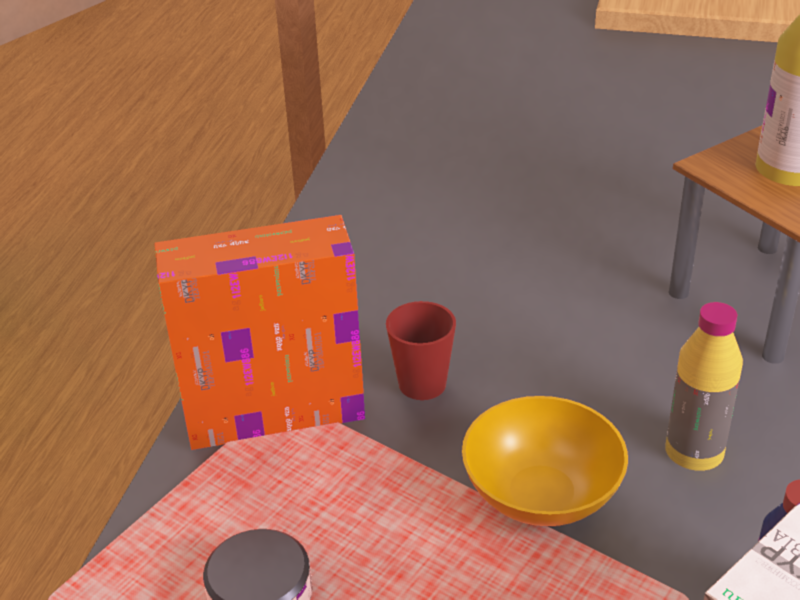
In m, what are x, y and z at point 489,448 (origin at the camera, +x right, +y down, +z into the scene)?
(0.080, 0.133, 1.031)

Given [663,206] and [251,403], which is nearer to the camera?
[251,403]

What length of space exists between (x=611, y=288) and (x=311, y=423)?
376 millimetres

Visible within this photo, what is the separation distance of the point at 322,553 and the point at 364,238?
46.9 centimetres

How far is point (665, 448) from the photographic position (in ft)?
3.48

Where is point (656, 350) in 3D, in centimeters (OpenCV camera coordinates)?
(26.0, 5.1, 116.9)

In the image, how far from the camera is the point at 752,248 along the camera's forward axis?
1303 mm

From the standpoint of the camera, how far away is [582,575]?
3.099 ft

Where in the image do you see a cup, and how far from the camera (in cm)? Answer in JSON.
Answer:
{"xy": [421, 359], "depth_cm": 107.9}

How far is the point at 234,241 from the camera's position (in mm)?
1001

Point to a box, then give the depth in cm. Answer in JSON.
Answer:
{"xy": [263, 329], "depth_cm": 101.0}

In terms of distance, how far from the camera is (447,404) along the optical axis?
43.90 inches

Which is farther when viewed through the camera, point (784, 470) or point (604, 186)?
point (604, 186)

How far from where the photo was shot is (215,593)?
89.9 centimetres

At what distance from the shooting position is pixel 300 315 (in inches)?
39.75

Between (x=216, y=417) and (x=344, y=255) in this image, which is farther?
(x=216, y=417)

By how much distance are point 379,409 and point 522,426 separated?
0.481 feet

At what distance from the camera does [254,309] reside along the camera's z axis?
39.16 inches

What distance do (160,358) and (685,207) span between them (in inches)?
52.37
